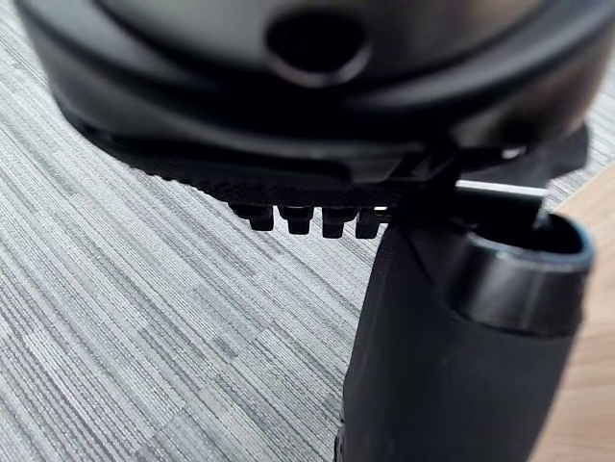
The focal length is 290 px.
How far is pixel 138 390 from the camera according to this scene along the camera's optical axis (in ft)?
1.395

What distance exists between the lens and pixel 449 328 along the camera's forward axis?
2.02 inches

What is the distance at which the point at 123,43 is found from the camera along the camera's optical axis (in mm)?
42

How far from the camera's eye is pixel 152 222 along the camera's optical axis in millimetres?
556

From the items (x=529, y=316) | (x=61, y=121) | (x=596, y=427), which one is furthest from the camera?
(x=61, y=121)

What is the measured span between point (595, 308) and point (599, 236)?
0.072 metres

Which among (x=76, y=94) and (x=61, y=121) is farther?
(x=61, y=121)

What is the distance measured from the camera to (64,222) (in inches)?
20.61

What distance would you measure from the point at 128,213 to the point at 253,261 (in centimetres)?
25.9

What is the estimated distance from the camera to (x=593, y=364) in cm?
27.2

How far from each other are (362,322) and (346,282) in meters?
0.496

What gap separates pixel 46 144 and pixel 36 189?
0.119 m

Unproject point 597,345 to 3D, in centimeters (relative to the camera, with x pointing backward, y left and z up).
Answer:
(-26.1, -25.8, -9.3)

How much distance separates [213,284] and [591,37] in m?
0.543

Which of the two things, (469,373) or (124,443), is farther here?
(124,443)

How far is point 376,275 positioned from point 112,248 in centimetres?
59.0

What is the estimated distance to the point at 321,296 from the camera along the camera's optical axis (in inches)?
21.56

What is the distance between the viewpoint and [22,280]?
0.464 m

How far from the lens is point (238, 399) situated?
442 millimetres

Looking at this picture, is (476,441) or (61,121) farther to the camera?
(61,121)

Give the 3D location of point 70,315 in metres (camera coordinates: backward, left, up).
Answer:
(-0.454, 0.396, -0.112)

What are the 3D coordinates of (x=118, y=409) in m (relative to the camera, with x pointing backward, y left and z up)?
(-0.410, 0.289, -0.237)

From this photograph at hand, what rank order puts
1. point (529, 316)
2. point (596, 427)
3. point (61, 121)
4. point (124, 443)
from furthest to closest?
point (61, 121), point (124, 443), point (596, 427), point (529, 316)
